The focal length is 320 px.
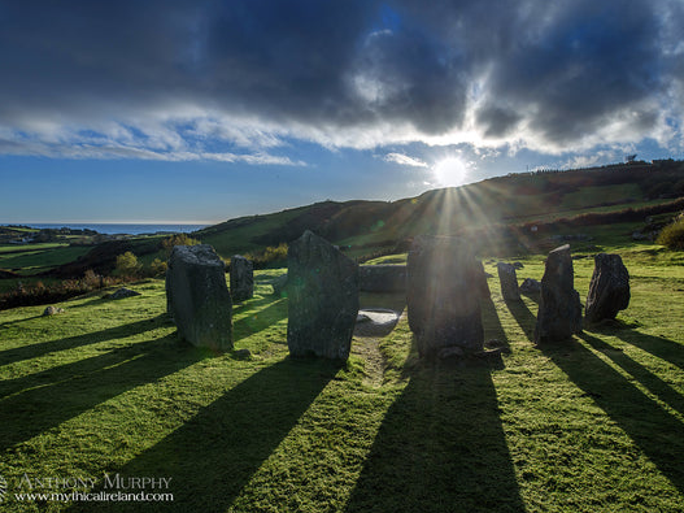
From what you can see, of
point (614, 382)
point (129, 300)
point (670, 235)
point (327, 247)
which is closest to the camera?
point (614, 382)

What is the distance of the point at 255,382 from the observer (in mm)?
6493

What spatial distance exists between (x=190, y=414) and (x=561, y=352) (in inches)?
316

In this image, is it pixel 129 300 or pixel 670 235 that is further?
pixel 670 235

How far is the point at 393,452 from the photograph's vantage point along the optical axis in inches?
174

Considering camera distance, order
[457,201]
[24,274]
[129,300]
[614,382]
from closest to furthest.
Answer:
[614,382] < [129,300] < [24,274] < [457,201]

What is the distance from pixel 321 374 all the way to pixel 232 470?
10.2ft

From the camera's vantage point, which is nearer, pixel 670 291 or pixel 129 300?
pixel 670 291

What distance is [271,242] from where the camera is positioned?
71576mm

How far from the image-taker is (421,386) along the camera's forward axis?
6.46 metres

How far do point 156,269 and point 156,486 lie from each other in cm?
3740

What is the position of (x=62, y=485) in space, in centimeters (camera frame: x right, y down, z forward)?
(-323, 265, 367)

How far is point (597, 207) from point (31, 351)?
64.8 m

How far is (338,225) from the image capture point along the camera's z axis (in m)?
76.5

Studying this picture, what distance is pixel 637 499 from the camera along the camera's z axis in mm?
3481

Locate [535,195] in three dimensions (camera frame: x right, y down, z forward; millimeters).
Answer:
(42388, -13338, 71646)

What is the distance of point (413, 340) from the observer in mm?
9820

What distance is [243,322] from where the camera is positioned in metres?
11.7

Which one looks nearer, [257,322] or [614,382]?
[614,382]

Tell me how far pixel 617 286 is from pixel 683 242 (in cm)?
1690

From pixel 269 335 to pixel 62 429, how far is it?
5883 mm

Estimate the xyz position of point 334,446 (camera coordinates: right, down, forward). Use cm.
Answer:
(-12, 267, 454)

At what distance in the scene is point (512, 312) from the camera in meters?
12.2
